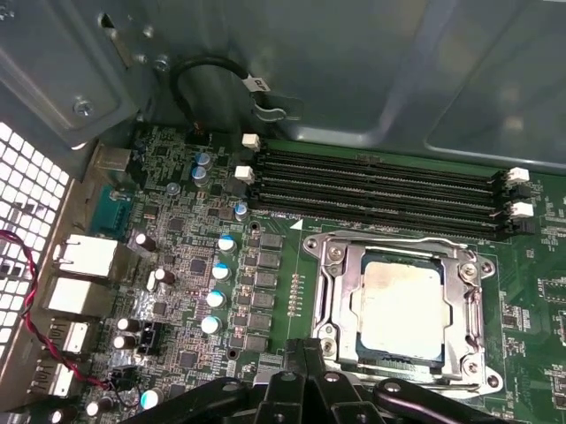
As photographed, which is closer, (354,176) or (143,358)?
(143,358)

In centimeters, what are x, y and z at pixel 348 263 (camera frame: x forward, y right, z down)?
(18.1, 3.4, 2.4)

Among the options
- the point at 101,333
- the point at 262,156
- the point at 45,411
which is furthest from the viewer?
the point at 262,156

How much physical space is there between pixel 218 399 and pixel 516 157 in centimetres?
20.5

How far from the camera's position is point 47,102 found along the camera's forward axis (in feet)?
0.422

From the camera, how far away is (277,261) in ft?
0.599

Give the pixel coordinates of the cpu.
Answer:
(398, 305)

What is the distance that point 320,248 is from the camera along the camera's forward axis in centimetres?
18.9

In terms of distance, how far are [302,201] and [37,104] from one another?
0.421ft

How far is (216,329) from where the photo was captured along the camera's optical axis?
0.551ft

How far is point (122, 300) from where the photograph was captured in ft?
0.590

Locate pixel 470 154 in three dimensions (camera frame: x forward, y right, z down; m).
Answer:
(0.204, 0.110, -0.037)

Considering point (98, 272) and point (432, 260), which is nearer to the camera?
point (98, 272)

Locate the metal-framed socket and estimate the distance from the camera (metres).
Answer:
[332, 283], 0.179 metres

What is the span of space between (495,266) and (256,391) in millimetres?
152

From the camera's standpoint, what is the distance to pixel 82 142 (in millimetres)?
159

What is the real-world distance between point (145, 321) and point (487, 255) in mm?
182

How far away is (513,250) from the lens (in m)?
0.192

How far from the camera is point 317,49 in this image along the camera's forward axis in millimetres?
152
